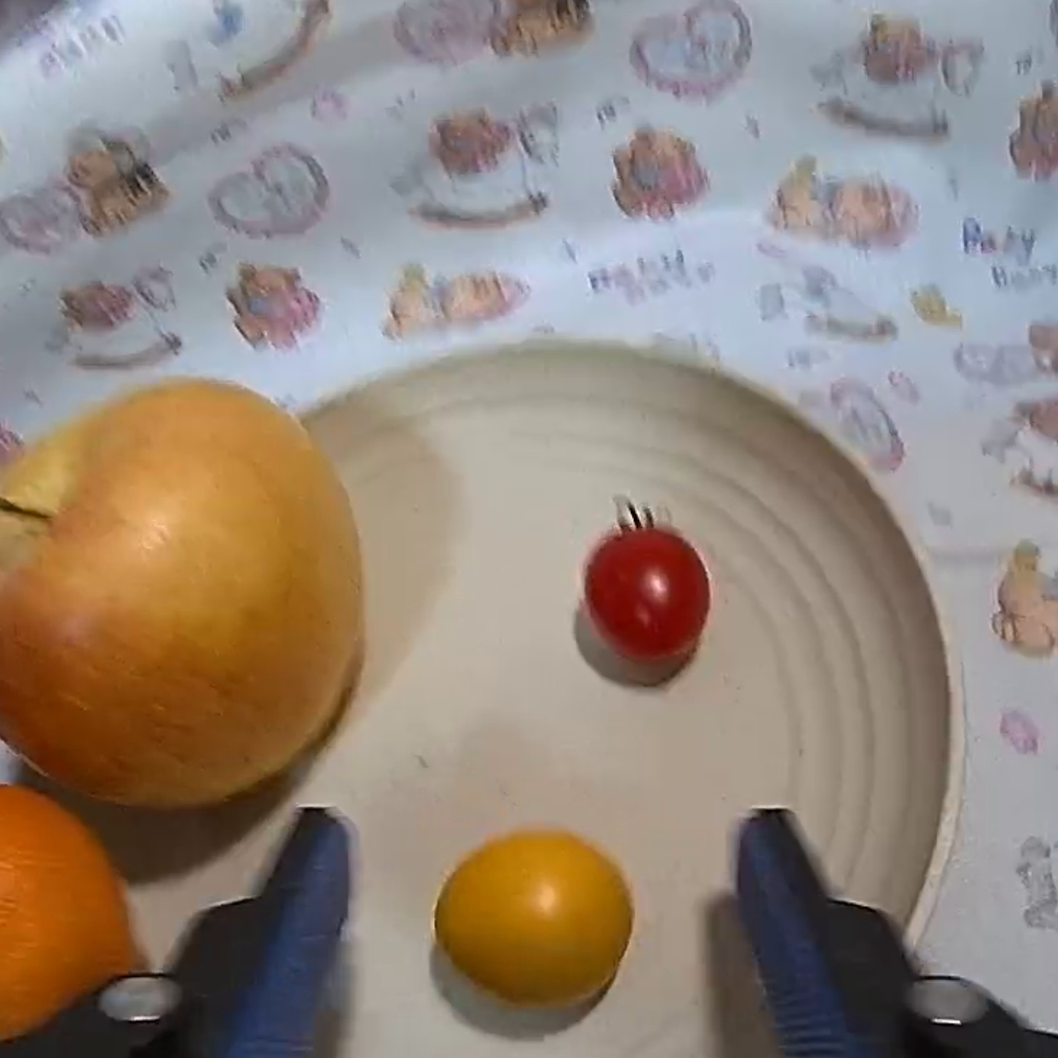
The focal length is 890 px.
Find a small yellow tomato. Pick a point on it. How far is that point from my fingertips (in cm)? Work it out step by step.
Where the fingertips would meet: pixel (551, 841), depth ≈ 12.9 cm
Small yellow tomato: pixel (534, 918), depth ≈ 11.9 cm
Forward = object depth − fingertip depth = 11.9 − 12.9 = -1.0 cm
Right of the fingertips ≈ -0.2 cm
Down from the fingertips ≈ 0.9 cm
Distance = √(forward² + right² + down²) = √((-1.0)² + (-0.2)² + 0.9²) = 1.4 cm
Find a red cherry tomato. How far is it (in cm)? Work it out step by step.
Position in the image: (647, 593)
Edge pixels: (600, 544), (697, 641)
Size in the image = √((697 − 600)² + (641 − 544)²) = 137 px
Physical size ≈ 2.6 cm
Depth = focal length × physical size / size in the image = 890 × 2.6 / 137 = 16.9 cm
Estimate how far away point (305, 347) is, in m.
0.283
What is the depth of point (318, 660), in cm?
15.7
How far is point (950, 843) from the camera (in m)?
0.111
